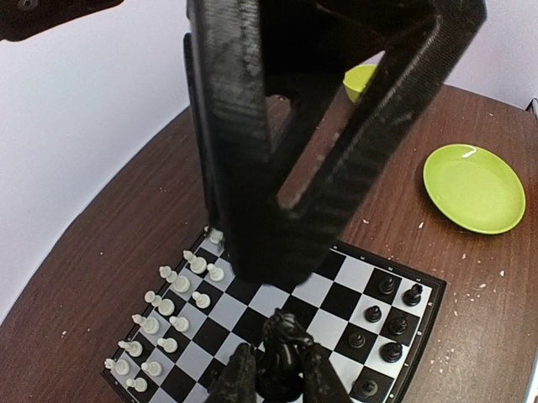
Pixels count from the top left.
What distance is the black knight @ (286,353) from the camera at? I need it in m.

0.084 metres

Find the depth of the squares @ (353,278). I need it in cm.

27.2 centimetres

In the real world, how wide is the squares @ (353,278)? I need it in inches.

1.2 inches

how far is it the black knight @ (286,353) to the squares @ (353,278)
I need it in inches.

8.0 inches

